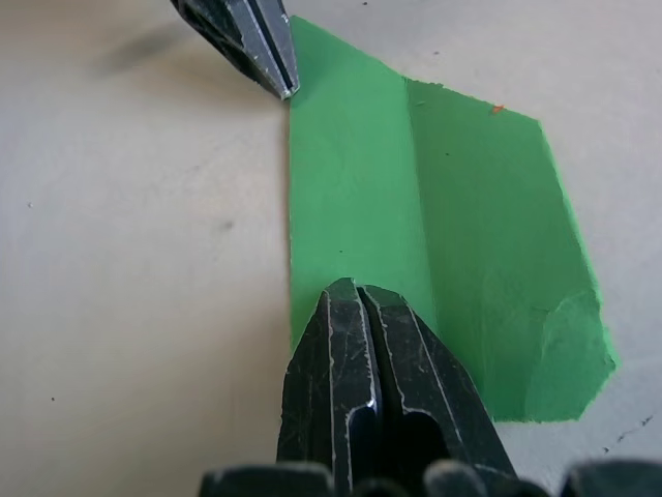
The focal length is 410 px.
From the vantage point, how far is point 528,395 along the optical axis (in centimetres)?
8.4

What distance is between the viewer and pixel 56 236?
0.119 meters

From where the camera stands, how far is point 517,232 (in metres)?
0.101

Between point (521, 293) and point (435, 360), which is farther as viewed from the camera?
point (521, 293)

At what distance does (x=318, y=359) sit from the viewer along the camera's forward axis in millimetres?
66

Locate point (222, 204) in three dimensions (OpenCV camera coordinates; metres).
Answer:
(-0.032, -0.012, 0.121)

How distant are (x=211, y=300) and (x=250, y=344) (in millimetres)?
17

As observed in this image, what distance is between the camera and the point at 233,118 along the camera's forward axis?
13.4 centimetres

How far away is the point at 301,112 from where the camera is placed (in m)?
0.131

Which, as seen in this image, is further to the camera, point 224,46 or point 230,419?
point 224,46

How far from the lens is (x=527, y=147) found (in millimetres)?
114

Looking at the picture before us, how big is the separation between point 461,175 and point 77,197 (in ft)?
0.382

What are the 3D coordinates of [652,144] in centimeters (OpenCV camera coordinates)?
(9.1, -2.9, 11.3)

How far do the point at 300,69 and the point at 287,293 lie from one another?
8.0cm

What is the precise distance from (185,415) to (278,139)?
8.3 cm

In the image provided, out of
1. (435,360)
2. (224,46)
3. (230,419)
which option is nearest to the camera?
(435,360)

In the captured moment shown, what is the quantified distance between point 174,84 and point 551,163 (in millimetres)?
125

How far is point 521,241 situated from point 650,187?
0.041 m

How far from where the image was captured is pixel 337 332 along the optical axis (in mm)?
70

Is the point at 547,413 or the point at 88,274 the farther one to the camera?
the point at 88,274

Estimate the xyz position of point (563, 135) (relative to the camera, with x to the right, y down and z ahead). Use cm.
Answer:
(6.8, -3.2, 11.7)

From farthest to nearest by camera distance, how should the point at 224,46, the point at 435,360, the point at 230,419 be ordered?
the point at 224,46
the point at 230,419
the point at 435,360

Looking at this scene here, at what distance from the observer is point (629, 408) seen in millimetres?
84
